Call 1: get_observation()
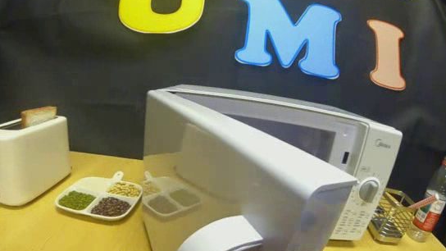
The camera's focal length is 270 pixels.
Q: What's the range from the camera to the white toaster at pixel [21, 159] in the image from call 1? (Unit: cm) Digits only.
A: 37.6
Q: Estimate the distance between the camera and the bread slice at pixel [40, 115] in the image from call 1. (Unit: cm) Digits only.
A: 44.9
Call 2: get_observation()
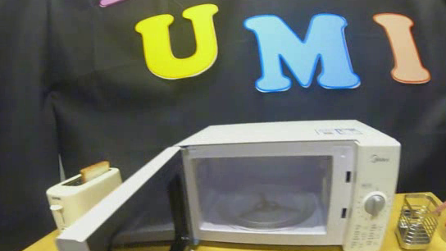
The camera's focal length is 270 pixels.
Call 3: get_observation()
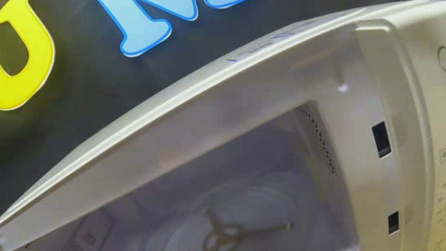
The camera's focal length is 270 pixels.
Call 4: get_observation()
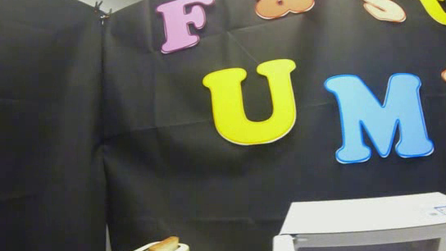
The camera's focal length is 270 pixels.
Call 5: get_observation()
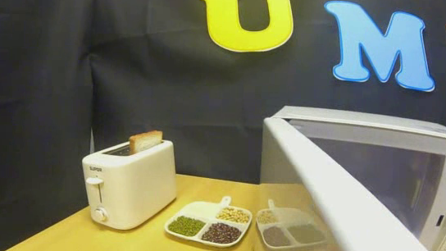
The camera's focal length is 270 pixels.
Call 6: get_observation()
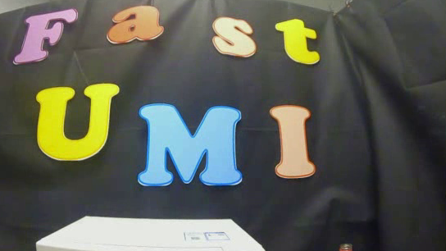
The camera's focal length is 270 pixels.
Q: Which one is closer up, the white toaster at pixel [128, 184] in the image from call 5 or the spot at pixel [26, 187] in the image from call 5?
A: white toaster at pixel [128, 184] in the image from call 5
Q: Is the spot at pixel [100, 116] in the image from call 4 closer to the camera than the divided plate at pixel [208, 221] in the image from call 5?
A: no
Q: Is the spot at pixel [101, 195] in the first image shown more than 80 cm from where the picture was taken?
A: no
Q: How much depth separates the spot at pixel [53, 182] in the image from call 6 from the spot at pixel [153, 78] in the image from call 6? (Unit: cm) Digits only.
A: 18.1
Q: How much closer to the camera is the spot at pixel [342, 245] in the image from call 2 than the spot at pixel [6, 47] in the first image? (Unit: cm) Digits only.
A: 29.0
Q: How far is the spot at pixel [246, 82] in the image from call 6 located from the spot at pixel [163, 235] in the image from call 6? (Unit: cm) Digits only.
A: 69.7
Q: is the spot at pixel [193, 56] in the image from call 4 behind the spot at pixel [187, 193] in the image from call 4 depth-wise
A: yes
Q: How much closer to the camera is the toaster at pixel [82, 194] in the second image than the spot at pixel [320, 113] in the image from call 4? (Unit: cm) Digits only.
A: 28.8
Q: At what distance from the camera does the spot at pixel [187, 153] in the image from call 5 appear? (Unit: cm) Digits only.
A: 86.7
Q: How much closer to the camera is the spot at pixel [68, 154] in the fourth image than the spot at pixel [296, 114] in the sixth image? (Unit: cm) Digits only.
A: 15.3
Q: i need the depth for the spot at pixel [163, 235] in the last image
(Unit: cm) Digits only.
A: 44.6
